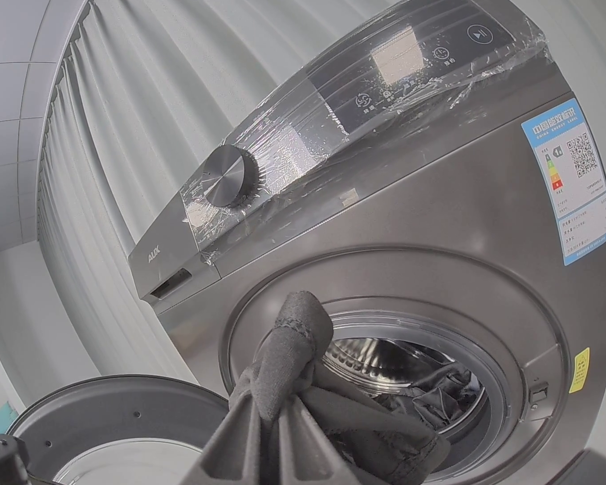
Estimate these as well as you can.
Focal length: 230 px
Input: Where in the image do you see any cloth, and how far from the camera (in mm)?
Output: (295,331), 83 millimetres
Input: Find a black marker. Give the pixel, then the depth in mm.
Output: No black marker in view, so I can't say.
